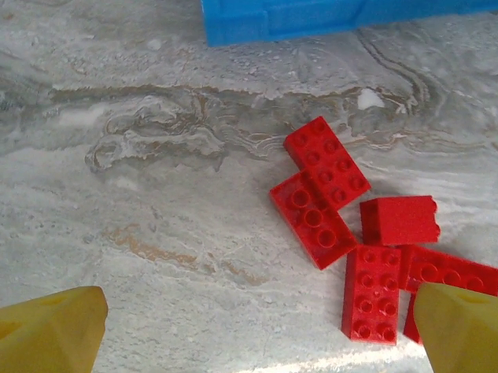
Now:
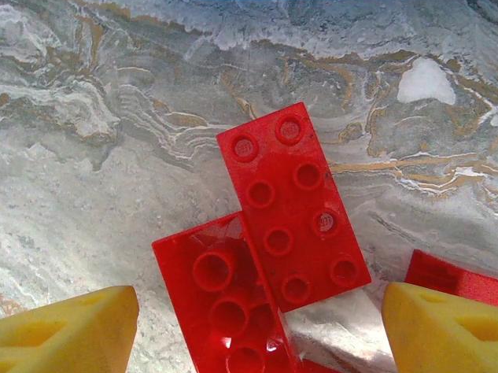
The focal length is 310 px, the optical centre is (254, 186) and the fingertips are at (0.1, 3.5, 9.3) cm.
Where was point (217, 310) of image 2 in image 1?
[307, 216]
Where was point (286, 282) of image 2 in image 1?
[336, 193]
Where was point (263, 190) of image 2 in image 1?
[314, 156]
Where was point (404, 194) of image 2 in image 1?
[373, 151]
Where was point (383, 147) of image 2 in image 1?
[358, 131]
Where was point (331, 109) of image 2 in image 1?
[330, 119]
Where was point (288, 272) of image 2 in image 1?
[334, 189]
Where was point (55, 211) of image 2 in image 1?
[197, 198]
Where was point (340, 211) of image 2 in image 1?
[349, 159]
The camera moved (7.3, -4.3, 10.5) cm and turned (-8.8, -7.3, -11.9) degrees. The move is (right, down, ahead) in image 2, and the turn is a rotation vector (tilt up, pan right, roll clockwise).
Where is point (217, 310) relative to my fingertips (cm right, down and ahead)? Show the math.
Same point in image 1: (307, 216)
Lens distortion: small
Without the rotation = (307, 216) rotated by (8.8, 7.3, 11.9) degrees = (346, 183)
Shift in x = 346 − 217 = 129 px
Pixels from centre = 346 − 254 = 92 px
Depth = (focal length × move right − pixels from centre × move ahead) / shift = (310 × 7.3 − 92 × 10.5) / 129 = (2263 − 966) / 129 = 1297 / 129 = 10.1 cm
Right of the camera = (x − centre x) × depth / focal length = (217 − 254) × 10.1 / 310 = -1.2 cm
Down from the camera = (y − centre y) × depth / focal length = (310 − 186) × 10.1 / 310 = 4.0 cm
Offset = (right, down, depth) − fingertips = (-1.2, 4.0, 10.1) − (0.1, 3.5, 9.3) = (-1.3, 0.5, 0.8) cm
Would closing now pinch that exact spot? yes
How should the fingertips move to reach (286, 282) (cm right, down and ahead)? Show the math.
Same point in image 1: (336, 193)
Lens distortion: small
Without the rotation = (336, 193) rotated by (8.8, 7.3, 11.9) degrees = (382, 167)
Shift in y = 167 − 282 = -115 px
Pixels from centre = 167 − 186 = -19 px
Depth = (focal length × move down − pixels from centre × move ahead) / shift = (310 × (-4.3) − (-19) × 10.5) / (-115) = (-1333 − (-199.5)) / (-115) = -1133.5 / (-115) = 9.9 cm
Right of the camera = (x − centre x) × depth / focal length = (286 − 254) × 9.9 / 310 = 1.0 cm
Down from the camera = (y − centre y) × depth / focal length = (282 − 186) × 9.9 / 310 = 3.1 cm
Offset = (right, down, depth) − fingertips = (1.0, 3.1, 9.9) − (0.1, 3.5, 9.3) = (0.9, -0.4, 0.6) cm
Would closing now pinch that exact spot? maybe
